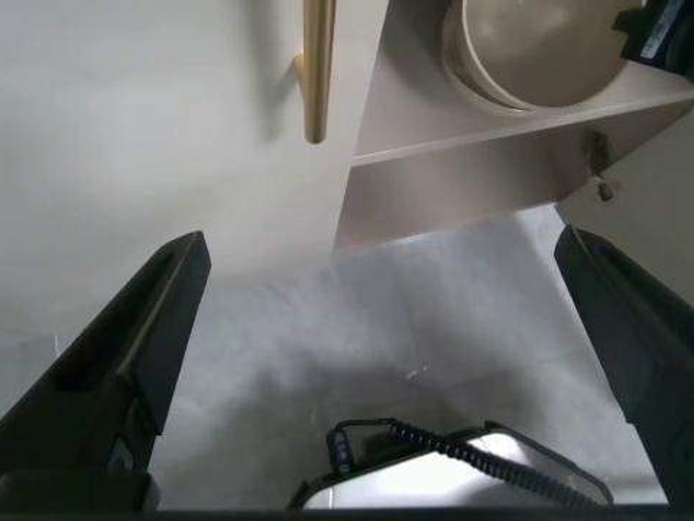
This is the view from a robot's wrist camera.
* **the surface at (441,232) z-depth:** 85 cm
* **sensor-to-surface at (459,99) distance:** 49 cm
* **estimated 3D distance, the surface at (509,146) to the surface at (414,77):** 38 cm
